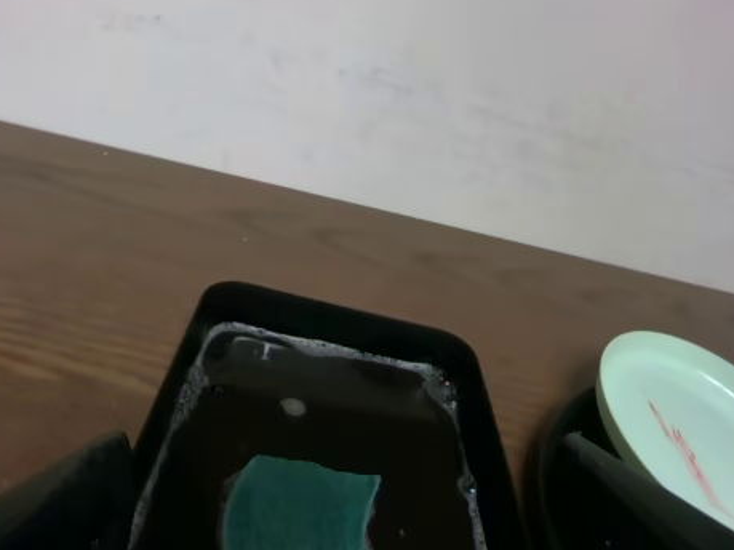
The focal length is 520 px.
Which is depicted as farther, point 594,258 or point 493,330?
point 594,258

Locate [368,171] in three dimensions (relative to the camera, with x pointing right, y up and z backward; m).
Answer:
(0.001, 0.115, -0.581)

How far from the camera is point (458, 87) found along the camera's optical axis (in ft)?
1.781

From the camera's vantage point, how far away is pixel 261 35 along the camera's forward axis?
19.41 inches

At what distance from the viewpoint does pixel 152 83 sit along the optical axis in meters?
0.505

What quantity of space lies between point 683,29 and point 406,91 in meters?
0.287

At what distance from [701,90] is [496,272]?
0.299 meters

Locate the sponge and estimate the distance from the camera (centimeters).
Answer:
(299, 514), 25.2 centimeters

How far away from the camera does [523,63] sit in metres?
0.539

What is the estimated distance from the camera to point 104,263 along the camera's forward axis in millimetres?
380

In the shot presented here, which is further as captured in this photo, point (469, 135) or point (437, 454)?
point (469, 135)

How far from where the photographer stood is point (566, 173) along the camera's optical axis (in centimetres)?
61.2

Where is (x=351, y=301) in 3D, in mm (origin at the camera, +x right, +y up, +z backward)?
(-14, -22, -434)

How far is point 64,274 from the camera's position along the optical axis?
0.357 m

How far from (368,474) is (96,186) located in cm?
35.6

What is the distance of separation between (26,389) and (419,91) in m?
0.439

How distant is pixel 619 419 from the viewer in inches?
14.14

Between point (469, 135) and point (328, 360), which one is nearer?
point (328, 360)
